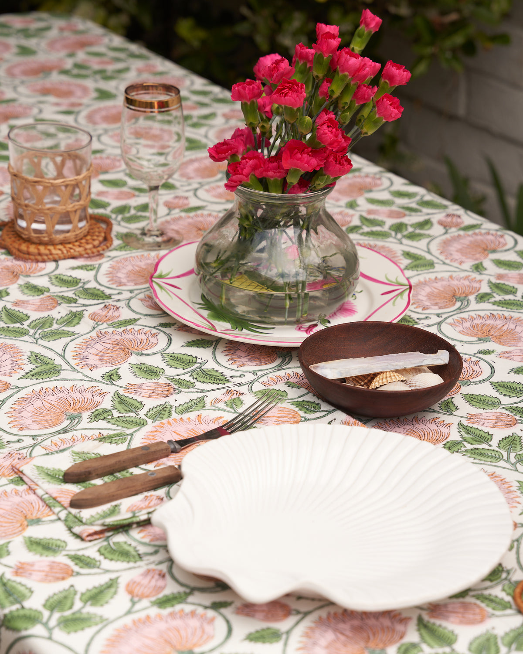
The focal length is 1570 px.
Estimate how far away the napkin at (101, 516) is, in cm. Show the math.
Edge pixels: (15, 466), (165, 499)
Actual span ~ 13.3 cm
Apparent span = sqrt((165 - 15)**2 + (499 - 466)**2) = 154 px
Distance from the camera = focal length * actual span / apparent span = 1570 * 13.3 / 154 = 135.6 cm
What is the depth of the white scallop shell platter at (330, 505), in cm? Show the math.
Edge pixels: (154, 512), (512, 537)
Actual span ~ 30.3 cm
Apparent span = sqrt((512 - 154)**2 + (537 - 512)**2) = 359 px
Distance from the camera = focal length * actual span / apparent span = 1570 * 30.3 / 359 = 132.5 cm
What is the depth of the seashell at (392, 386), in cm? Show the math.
Edge pixels: (377, 389), (411, 389)
Actual span ~ 3.1 cm
Apparent span = 411 - 377 = 34 px
Distance from the camera = focal length * actual span / apparent span = 1570 * 3.1 / 34 = 143.1 cm
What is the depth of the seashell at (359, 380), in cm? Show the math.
Edge pixels: (345, 378), (378, 374)
Actual span ~ 3.1 cm
Apparent span = sqrt((378 - 345)**2 + (378 - 374)**2) = 33 px
Distance from the camera = focal length * actual span / apparent span = 1570 * 3.1 / 33 = 147.5 cm
